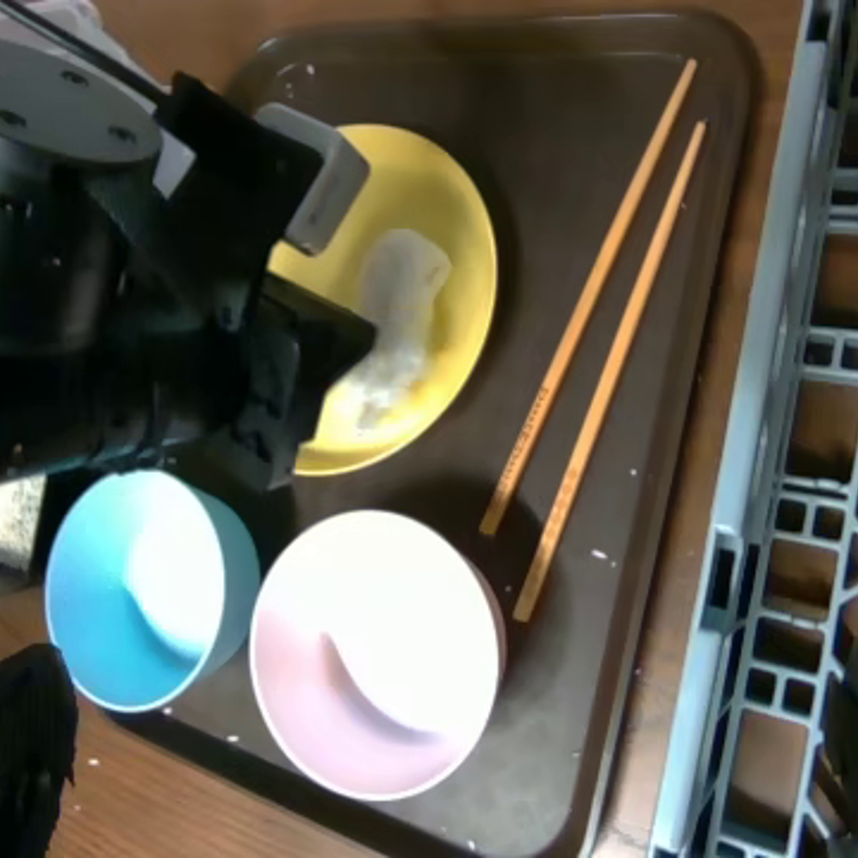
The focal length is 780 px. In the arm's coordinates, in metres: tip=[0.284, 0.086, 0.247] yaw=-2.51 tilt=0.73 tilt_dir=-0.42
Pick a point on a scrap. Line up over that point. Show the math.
Scrap: at (396, 334)
Spot straight below the gripper: (686, 616)
Error right in the picture ≈ -0.131 m
Error up in the picture ≈ 0.133 m
Picture right, in the arm's axes = (cos(yaw), sin(yaw)) = (cos(-2.51), sin(-2.51)) = (-0.807, -0.590)
Picture up, in the arm's axes = (-sin(yaw), cos(yaw)) = (0.590, -0.807)
Move = error right · picture right + error up · picture up = -0.131 · (-0.807, -0.590) + 0.133 · (0.590, -0.807) = (0.184, -0.030) m
New position = tip + move = (0.284, 0.086) + (0.184, -0.030) = (0.468, 0.056) m
Length of the move = √(0.184² + (-0.030)²) = 0.186 m
Lined up before moving (within 0.02 m)? 0.186 ≥ 0.02, so no
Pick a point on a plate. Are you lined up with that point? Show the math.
Plate: at (437, 239)
Spot straight below the gripper: (686, 616)
Error right in the picture ≈ -0.113 m
Error up in the picture ≈ 0.183 m
Picture right, in the arm's axes = (cos(yaw), sin(yaw)) = (cos(-2.51), sin(-2.51)) = (-0.807, -0.590)
Picture up, in the arm's axes = (-sin(yaw), cos(yaw)) = (0.590, -0.807)
Move = error right · picture right + error up · picture up = -0.113 · (-0.807, -0.590) + 0.183 · (0.590, -0.807) = (0.199, -0.081) m
New position = tip + move = (0.284, 0.086) + (0.199, -0.081) = (0.483, 0.005) m
Length of the move = √(0.199² + (-0.081)²) = 0.215 m
Lined up (within 0.02 m)? 0.215 ≥ 0.02, so no
